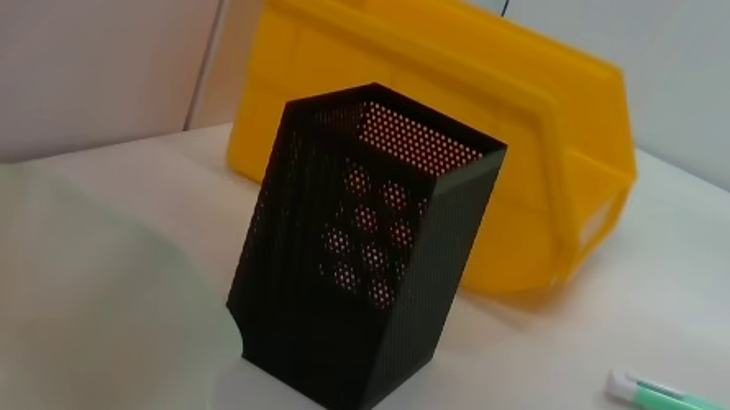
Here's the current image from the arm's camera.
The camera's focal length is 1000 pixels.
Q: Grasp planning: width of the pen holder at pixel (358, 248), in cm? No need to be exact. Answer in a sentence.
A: From the image, the width of the pen holder at pixel (358, 248) is estimated at 10 cm.
